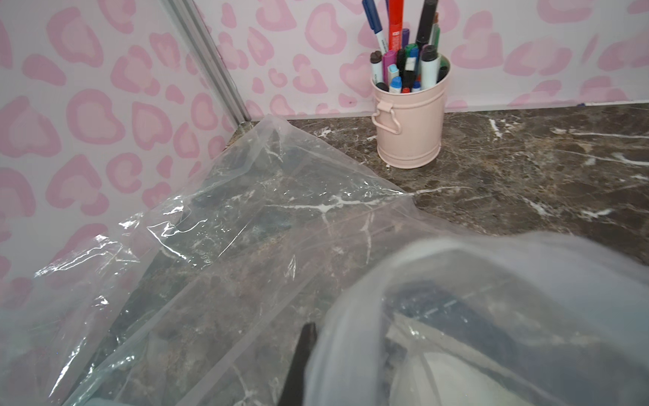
depth from camera for the red marker at column 395, row 10
Tell me briefly.
Roughly 0.25 m.
Locate a pink cup and estimate the distance from the camera (m).
column 408, row 127, 0.31 m
